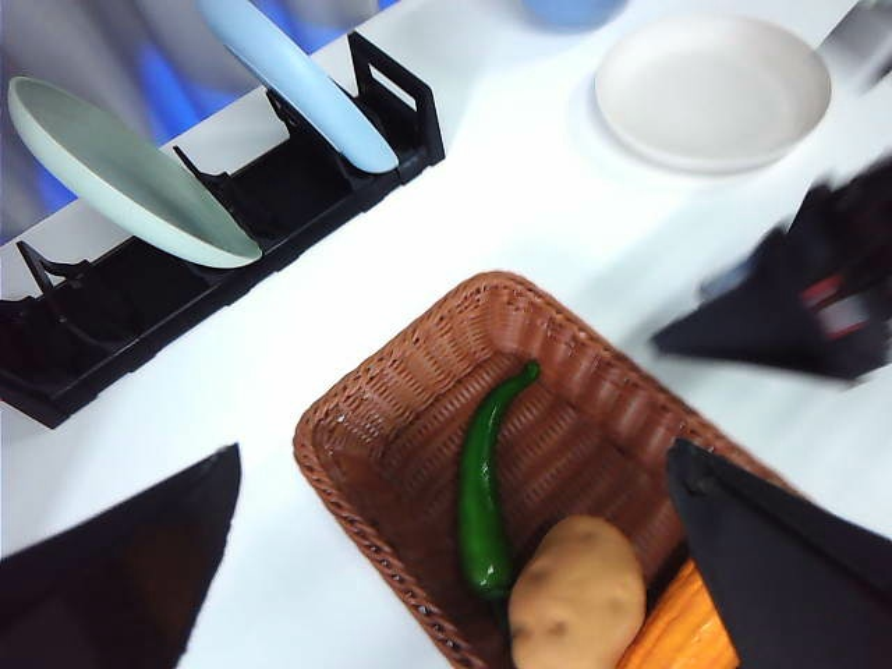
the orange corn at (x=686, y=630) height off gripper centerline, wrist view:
Down: 17.6 cm
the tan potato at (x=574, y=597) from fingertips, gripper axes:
Right: 6.0 cm, then down: 16.6 cm, then forward: 14.0 cm
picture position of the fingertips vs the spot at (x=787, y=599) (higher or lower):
Higher
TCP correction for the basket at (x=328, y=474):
Left: 7.8 cm, then down: 14.3 cm
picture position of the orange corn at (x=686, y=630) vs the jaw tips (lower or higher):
Lower
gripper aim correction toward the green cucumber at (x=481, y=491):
Right: 1.6 cm, then down: 15.7 cm
